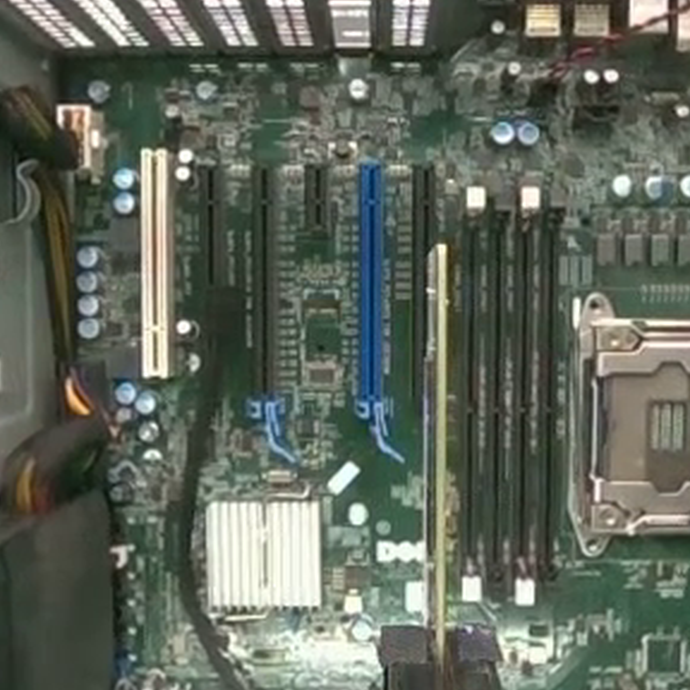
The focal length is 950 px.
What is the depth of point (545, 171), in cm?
36.5
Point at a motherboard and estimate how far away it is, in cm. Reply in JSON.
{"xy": [559, 339], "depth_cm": 36.8}
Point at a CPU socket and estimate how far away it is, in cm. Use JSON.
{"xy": [660, 442], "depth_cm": 36.8}
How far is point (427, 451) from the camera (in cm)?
36.4
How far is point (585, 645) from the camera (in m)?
0.38
